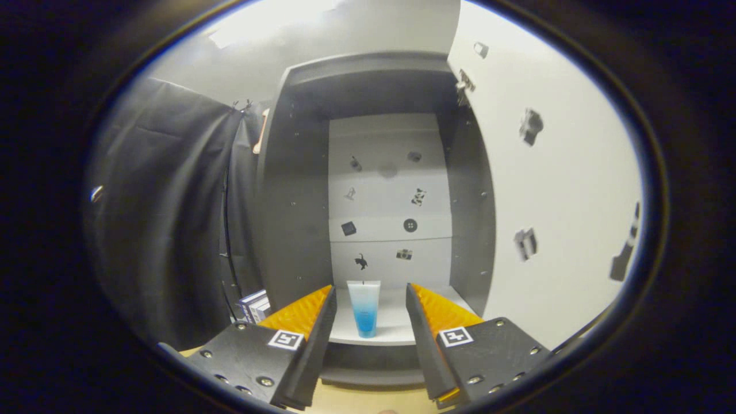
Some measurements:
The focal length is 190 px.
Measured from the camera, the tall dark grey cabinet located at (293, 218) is 33.4 centimeters away.
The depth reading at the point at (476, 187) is 32.9 centimeters.
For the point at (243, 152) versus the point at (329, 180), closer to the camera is the point at (329, 180).
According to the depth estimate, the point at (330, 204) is 54.4 centimeters from the camera.
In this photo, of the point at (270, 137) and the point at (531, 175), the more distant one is the point at (270, 137).
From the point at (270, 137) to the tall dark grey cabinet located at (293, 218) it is 17.6 centimeters.
